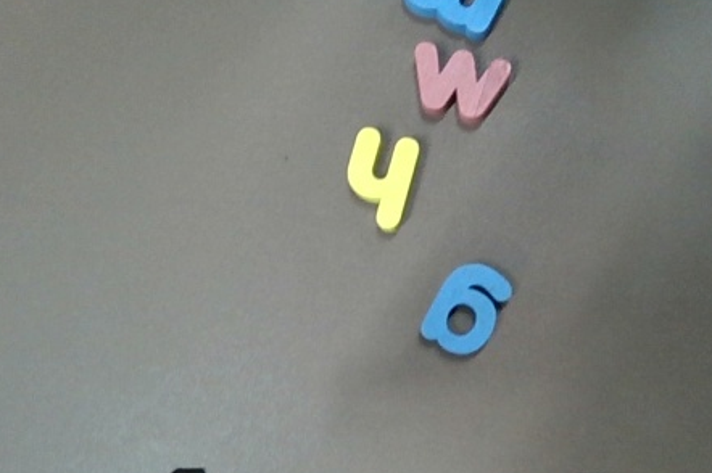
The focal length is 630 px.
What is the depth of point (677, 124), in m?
0.23
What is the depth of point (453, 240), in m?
0.23
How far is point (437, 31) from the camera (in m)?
0.23
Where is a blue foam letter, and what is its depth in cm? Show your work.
Pixel: (476, 287)
Opposite edges: (444, 350), (490, 267)
Size in pixels = sqrt((490 - 444)^2 + (350 - 267)^2) = 95 px
Physical size ≈ 3.4 cm
Depth = focal length * physical size / size in pixels = 630 * 3.4 / 95 = 22.5 cm
